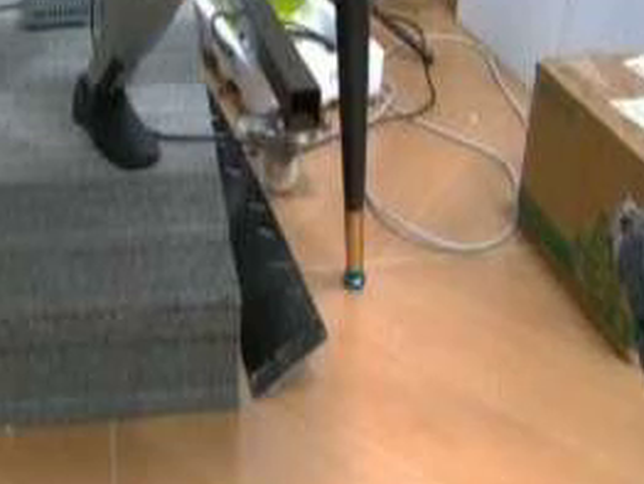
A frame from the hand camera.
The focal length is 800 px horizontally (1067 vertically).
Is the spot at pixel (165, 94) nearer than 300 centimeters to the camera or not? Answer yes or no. Yes.
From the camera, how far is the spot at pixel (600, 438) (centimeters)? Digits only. 100.3
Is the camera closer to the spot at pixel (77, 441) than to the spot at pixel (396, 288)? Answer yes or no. Yes.
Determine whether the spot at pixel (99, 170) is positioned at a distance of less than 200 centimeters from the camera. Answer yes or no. Yes.
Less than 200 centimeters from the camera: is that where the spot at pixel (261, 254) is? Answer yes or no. Yes.
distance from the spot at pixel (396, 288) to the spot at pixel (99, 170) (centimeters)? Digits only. 45.1
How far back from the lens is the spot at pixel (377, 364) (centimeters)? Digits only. 106.1
